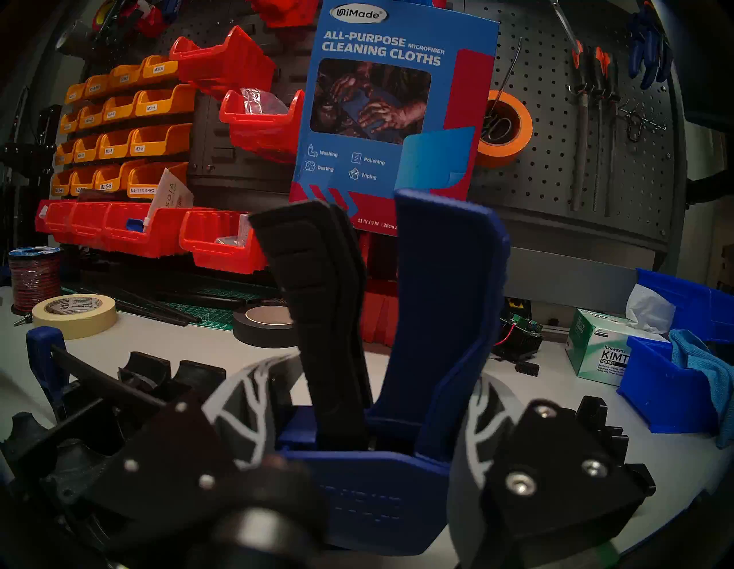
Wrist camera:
Taking depth into account, the surface at (495,305) and the blue-and-black trigger handle at pixel (445,287) are 14 millimetres apart.
Measured in 3D, the distance from the surface at (599,372) to the surface at (297,213) is 445 millimetres.
The depth gap between the blue-and-black trigger handle at pixel (445,287) and the farther surface at (125,142) is 403 millimetres.
